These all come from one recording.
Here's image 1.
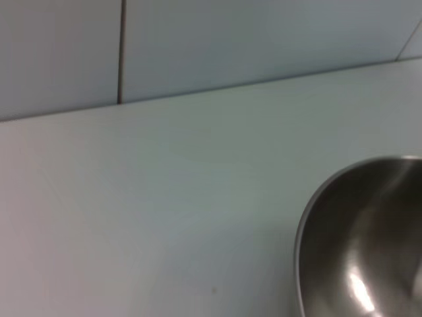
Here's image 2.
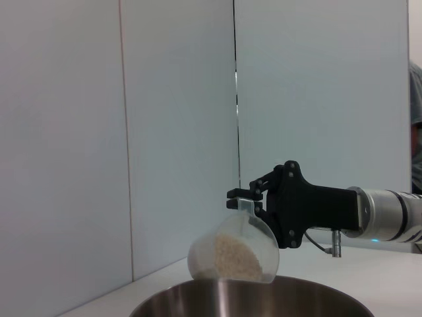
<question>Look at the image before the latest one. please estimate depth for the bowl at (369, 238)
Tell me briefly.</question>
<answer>Around 0.280m.</answer>
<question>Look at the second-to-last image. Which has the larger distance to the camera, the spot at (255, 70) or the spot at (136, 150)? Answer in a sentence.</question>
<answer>I think the spot at (255, 70).</answer>
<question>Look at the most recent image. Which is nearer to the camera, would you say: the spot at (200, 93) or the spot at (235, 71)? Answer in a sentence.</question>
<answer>The spot at (200, 93) is nearer.</answer>
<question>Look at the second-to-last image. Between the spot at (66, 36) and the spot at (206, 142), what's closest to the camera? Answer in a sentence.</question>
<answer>I'd say the spot at (66, 36).</answer>
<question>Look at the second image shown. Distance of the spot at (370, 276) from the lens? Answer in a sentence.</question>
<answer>The depth is 0.699m.</answer>
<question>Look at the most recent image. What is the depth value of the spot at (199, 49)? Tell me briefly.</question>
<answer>Roughly 0.914m.</answer>
